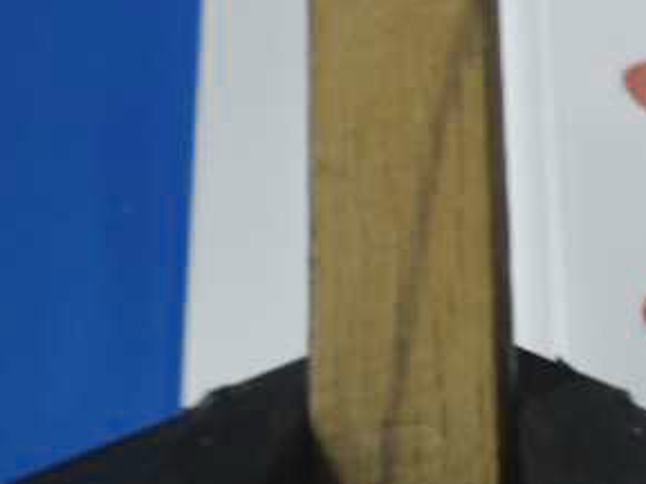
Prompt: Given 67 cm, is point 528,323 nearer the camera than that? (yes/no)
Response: Yes.

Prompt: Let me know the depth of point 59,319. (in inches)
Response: I'd estimate 13.2 in.

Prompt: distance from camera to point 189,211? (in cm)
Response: It's roughly 34.9 cm from the lens.

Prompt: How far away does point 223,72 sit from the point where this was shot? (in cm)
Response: 36.6 cm.

